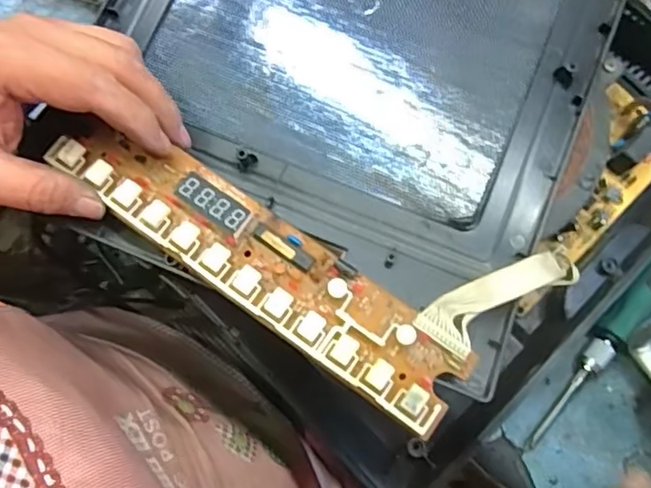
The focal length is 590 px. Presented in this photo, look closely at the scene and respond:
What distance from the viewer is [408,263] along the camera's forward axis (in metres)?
0.335

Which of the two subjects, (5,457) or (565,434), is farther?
(565,434)

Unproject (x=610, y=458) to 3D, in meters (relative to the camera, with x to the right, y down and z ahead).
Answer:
(0.170, 0.128, 0.354)

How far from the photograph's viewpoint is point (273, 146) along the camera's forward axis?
0.354m

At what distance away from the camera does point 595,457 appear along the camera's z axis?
353mm

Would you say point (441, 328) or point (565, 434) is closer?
point (441, 328)

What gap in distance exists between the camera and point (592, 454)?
353 millimetres

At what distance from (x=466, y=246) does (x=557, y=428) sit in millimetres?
127

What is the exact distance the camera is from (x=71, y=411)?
25.9cm

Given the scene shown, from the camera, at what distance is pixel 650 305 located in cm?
36.4

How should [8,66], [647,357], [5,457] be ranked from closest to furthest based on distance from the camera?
[5,457]
[8,66]
[647,357]

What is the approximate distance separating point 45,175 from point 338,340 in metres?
0.167

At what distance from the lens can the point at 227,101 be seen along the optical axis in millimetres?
363

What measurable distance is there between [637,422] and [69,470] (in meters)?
0.319

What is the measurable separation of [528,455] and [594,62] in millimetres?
238

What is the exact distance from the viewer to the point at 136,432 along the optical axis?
1.020ft

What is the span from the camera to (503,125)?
0.359 m

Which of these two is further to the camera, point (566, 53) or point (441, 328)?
point (566, 53)

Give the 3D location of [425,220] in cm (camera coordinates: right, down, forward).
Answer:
(5.8, -1.4, 34.0)

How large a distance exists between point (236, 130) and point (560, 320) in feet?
0.752

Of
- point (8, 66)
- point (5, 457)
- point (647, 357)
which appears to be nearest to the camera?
point (5, 457)

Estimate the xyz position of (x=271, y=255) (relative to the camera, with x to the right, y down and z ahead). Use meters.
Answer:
(-0.028, 0.006, 0.308)

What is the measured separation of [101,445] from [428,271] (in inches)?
7.41
